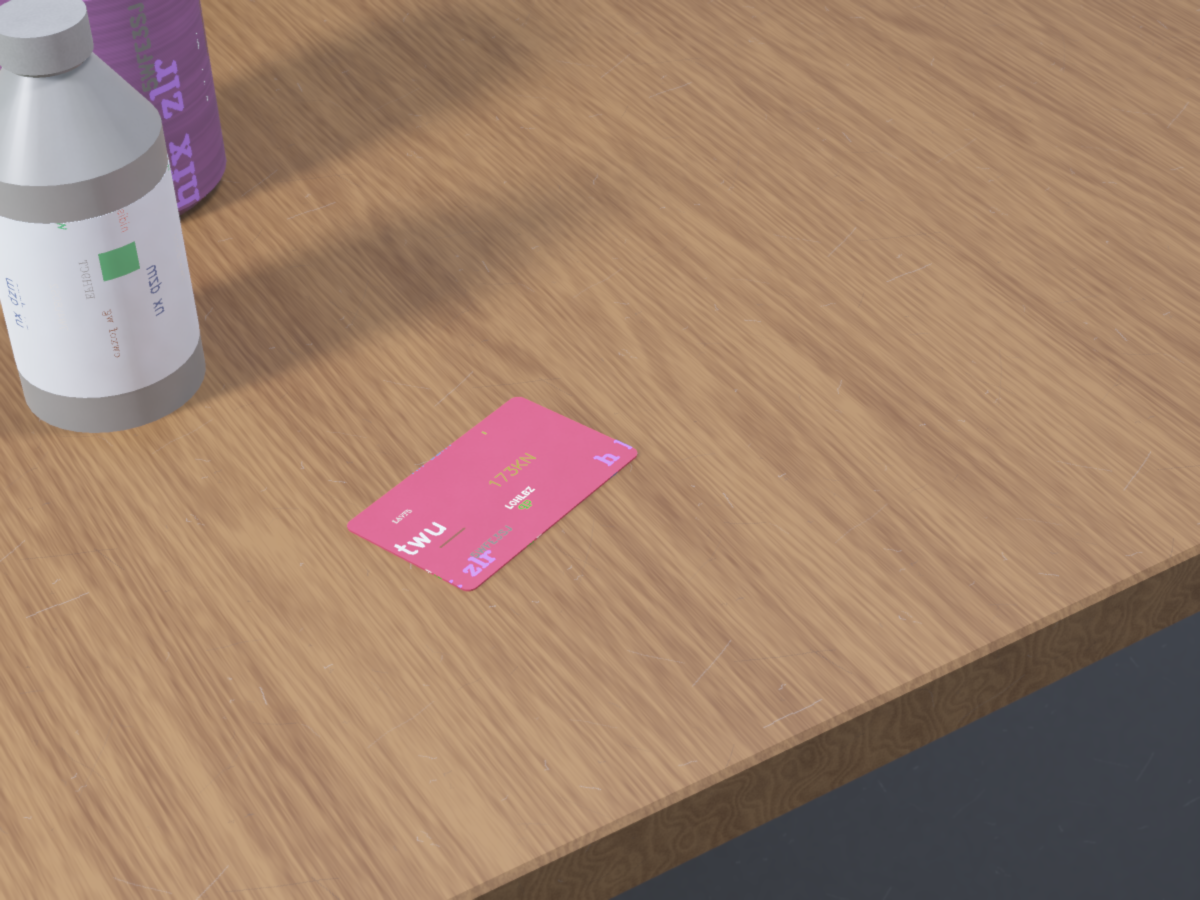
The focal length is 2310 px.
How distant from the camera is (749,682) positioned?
2.215ft

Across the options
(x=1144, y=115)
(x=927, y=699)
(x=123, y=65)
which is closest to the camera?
(x=927, y=699)

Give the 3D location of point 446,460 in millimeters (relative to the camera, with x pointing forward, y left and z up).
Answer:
(762, 51, -3)

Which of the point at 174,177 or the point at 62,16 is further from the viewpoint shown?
the point at 174,177

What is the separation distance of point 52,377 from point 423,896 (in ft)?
0.826

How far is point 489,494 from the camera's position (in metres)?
0.747

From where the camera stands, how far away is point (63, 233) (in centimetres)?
73.4

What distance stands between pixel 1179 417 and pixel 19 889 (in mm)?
398

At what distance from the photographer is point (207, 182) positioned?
2.916 ft

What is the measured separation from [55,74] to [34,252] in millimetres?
58

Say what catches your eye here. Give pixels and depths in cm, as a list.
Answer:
- card (492, 493): 74.8 cm

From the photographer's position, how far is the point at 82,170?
724 mm

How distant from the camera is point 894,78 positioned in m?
0.951

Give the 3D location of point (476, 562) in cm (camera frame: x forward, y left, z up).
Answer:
(72.1, 3.9, -3.5)

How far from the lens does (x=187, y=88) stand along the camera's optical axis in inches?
33.91

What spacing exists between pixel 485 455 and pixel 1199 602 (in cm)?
23.4

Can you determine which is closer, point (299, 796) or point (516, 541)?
point (299, 796)

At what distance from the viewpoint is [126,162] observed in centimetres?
73.1
